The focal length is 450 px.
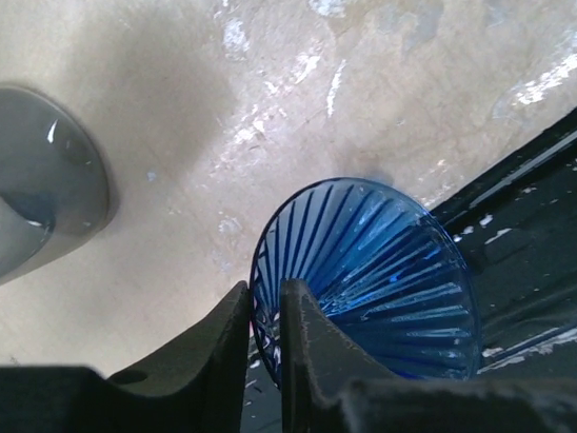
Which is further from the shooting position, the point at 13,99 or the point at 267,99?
the point at 13,99

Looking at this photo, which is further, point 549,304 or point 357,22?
point 549,304

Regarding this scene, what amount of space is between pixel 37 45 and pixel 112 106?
42 millimetres

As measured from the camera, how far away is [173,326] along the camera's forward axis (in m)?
0.268

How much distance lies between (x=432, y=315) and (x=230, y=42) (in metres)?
0.133

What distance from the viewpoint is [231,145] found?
197 millimetres

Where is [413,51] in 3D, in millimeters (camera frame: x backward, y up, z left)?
(-156, 58, -43)

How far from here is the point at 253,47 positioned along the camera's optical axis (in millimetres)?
173

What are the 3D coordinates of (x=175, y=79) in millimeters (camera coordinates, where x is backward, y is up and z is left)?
(-189, 57, 48)

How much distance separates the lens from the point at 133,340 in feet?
0.942

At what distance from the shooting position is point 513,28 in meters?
0.143

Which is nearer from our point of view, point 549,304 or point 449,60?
point 449,60

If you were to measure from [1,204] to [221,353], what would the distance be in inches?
5.69

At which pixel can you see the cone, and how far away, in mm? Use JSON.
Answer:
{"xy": [371, 270], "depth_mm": 174}

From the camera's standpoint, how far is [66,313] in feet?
0.969

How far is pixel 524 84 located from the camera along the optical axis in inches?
5.89

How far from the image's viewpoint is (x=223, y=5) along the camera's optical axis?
0.552 ft

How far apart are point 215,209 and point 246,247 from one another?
2.4cm
